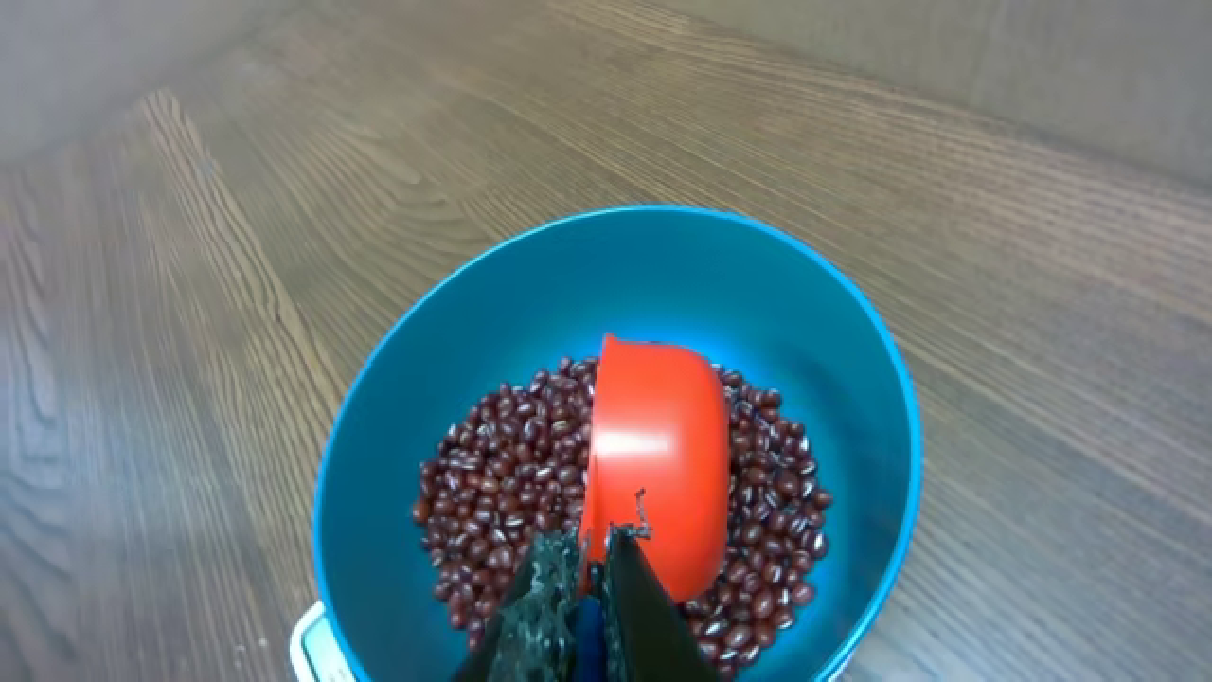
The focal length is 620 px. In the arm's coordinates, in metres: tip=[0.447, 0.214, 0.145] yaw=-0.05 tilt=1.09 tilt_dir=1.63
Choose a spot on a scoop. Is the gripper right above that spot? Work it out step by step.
Scoop: pixel (658, 442)
Going straight down, the gripper lands: below the image
Offset right in the image ≈ 0.008 m
Offset up in the image ≈ 0.029 m
Image right, in the arm's axes = (cos(yaw), sin(yaw)) = (cos(-0.05), sin(-0.05)) = (0.999, -0.050)
Image up, in the arm's axes = (-sin(yaw), cos(yaw)) = (0.050, 0.999)
Move = offset right × image right + offset up × image up = 0.008 × (0.999, -0.050) + 0.029 × (0.050, 0.999) = (0.009, 0.029) m
Target = tip + move = (0.447, 0.214) + (0.009, 0.029) = (0.456, 0.243) m
Distance to move = √(0.009² + 0.029²) = 0.030 m
Lined up (within 0.02 m)? 0.030 ≥ 0.02, so no
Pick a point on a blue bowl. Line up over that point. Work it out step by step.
Blue bowl: pixel (678, 275)
Going straight down, the gripper lands: below the image
Offset right in the image ≈ 0.013 m
Offset up in the image ≈ 0.126 m
Image right, in the arm's axes = (cos(yaw), sin(yaw)) = (cos(-0.05), sin(-0.05)) = (0.999, -0.050)
Image up, in the arm's axes = (-sin(yaw), cos(yaw)) = (0.050, 0.999)
Move = offset right × image right + offset up × image up = 0.013 × (0.999, -0.050) + 0.126 × (0.050, 0.999) = (0.019, 0.125) m
Target = tip + move = (0.447, 0.214) + (0.019, 0.125) = (0.466, 0.339) m
Distance to move = √(0.019² + 0.125²) = 0.126 m
Lined up before moving (within 0.02 m)? 0.126 ≥ 0.02, so no
